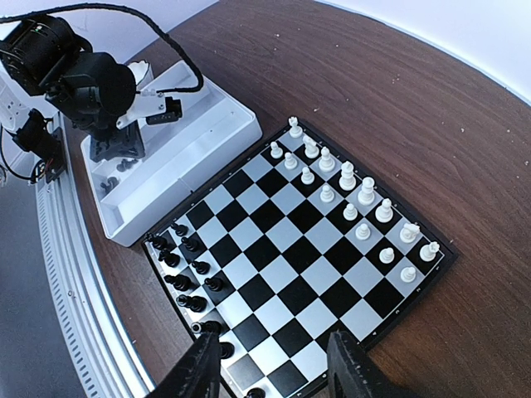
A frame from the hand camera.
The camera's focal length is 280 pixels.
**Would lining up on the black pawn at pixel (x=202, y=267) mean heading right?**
nope

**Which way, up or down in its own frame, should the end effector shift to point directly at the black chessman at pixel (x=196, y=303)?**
down

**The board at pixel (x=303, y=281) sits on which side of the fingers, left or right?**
right

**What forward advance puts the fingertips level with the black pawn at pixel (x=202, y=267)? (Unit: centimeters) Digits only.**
18.9

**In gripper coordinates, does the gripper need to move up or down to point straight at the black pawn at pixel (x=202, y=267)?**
down

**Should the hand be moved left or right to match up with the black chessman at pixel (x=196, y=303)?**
left

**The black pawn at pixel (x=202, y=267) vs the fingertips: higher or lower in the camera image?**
higher

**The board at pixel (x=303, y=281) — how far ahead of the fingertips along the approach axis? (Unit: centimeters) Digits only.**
16.4

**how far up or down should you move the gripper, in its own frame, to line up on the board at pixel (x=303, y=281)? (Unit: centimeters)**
10.9 down

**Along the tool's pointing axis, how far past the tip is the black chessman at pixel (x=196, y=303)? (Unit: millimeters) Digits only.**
156

